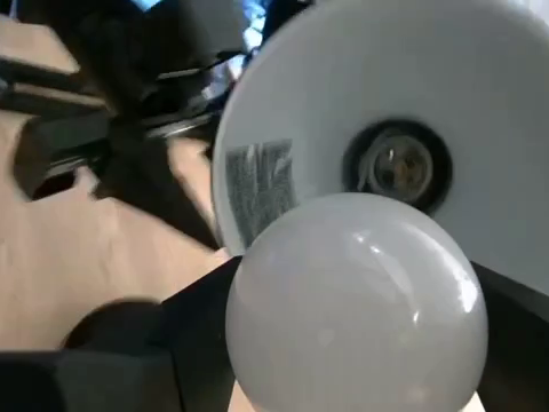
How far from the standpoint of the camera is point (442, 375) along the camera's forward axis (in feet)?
0.215

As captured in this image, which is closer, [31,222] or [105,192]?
[105,192]

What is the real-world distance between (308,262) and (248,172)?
0.333ft

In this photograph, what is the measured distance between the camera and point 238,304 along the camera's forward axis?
78 mm

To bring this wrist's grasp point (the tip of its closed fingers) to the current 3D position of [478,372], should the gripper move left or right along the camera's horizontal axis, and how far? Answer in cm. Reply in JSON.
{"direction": "right", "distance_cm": 2.0}

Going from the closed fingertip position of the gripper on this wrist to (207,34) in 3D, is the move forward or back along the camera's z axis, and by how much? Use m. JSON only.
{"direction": "forward", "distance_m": 0.085}

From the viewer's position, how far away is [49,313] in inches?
13.52

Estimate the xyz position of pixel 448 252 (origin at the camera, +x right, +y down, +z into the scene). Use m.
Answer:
(0.037, 0.010, 0.074)

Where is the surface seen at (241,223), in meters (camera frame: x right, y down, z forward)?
(-0.014, 0.008, 0.171)

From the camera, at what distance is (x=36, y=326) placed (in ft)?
1.089

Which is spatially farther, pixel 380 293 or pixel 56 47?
pixel 56 47

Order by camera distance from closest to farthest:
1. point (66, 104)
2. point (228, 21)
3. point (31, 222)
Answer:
point (228, 21) < point (31, 222) < point (66, 104)

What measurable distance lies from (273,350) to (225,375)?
0.020m

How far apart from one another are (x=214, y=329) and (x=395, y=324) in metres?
0.036

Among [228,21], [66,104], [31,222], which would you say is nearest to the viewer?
[228,21]

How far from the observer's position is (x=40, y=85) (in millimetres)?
481

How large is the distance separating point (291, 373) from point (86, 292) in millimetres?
355

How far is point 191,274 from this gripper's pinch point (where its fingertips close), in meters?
0.365

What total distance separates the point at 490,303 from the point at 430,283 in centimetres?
1.7

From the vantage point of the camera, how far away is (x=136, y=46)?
0.210 meters

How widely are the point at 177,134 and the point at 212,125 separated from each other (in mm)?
28

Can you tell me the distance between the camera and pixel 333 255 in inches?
2.82

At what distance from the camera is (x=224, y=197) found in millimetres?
166

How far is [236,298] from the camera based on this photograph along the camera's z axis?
7.9 centimetres

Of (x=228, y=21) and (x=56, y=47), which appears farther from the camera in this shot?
(x=56, y=47)

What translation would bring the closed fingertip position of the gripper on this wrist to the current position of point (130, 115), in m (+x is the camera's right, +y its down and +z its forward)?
(-0.103, -0.071, 0.112)

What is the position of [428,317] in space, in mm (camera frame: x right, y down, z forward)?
(29, 21, 66)
